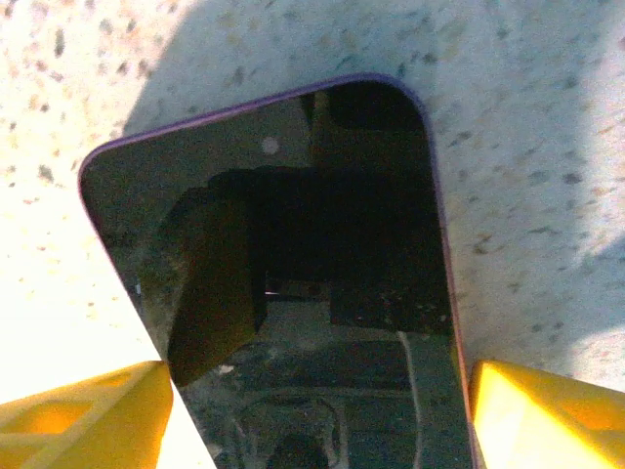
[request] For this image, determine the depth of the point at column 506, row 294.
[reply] 89 mm
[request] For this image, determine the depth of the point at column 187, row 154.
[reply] 73 mm
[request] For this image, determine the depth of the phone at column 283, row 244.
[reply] 79 mm
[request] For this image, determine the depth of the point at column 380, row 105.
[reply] 66 mm
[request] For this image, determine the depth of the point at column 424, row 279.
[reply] 80 mm
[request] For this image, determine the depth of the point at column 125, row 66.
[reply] 78 mm
